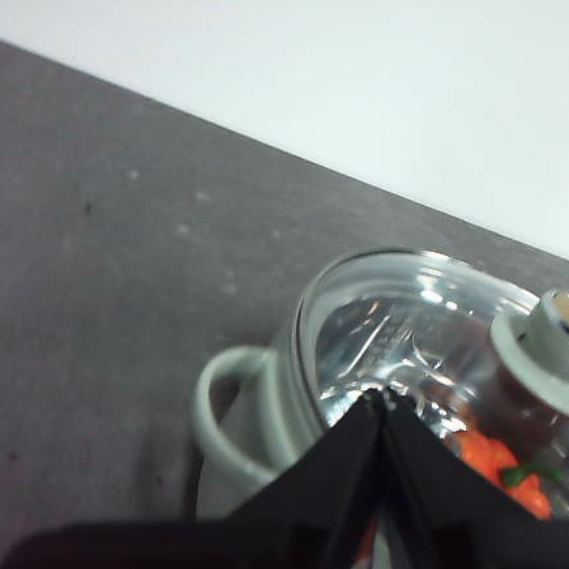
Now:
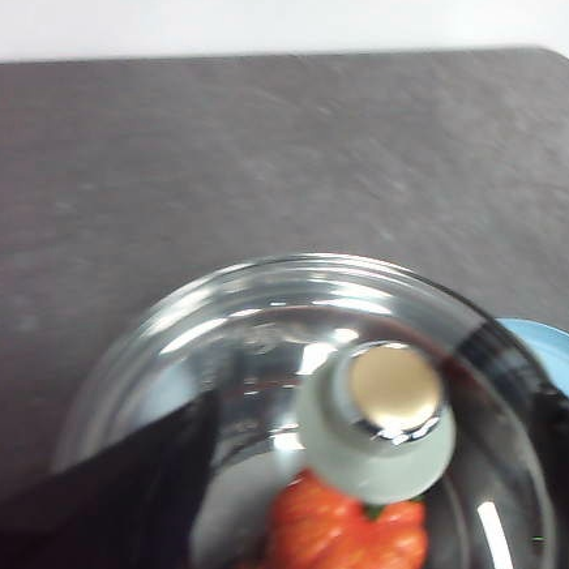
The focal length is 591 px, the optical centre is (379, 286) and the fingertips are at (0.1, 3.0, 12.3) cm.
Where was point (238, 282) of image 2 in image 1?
[435, 265]
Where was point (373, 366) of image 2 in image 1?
out of view
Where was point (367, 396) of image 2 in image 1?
[568, 314]
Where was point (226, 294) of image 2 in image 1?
[426, 269]
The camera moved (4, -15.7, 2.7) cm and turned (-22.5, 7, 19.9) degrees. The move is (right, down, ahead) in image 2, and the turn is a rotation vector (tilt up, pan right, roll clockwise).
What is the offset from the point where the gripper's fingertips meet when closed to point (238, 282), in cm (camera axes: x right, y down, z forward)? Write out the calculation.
Same point in image 1: (435, 265)
Lens distortion: small
With the camera's turn undone = (435, 265) rotated by (22.5, -7, -19.9) degrees = (310, 14)
Disparity in y = 14 - 282 = -268 px
Pixels from centre = 14 - 286 = -272 px
Depth = (focal length * move down - pixels from centre * move ahead) / disparity = (591 * (-15.7) - (-272) * 2.7) / (-268) = (-9278.7 - (-734.4)) / (-268) = -8544.3 / (-268) = 31.9 cm
Right of the camera = (x - centre x) * depth / focal length = (238 - 379) * 31.9 / 591 = -7.6 cm
Down from the camera = (y - centre y) * depth / focal length = (282 - 286) * 31.9 / 591 = -0.2 cm
From the fingertips = (right, down, depth) - fingertips = (-7.6, -0.2, 31.9) - (0.1, 3.0, 12.3) = (-7.7, -3.2, 19.6) cm
Would the fingertips close on that exact spot? no
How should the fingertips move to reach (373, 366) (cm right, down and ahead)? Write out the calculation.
Same point in image 1: out of view, so can't triangulate
Depth by eye ≈ 24.0 cm
Right of the camera = (x - centre x) * depth / focal length = (373 - 379) * 24.0 / 591 = -0.2 cm
Down from the camera = (y - centre y) * depth / focal length = (366 - 286) * 24.0 / 591 = 3.2 cm
From the fingertips = (right, down, depth) - fingertips = (-0.2, 3.2, 24.0) - (0.1, 3.0, 12.3) = (-0.3, 0.2, 11.7) cm
Would the fingertips close on that exact spot? no
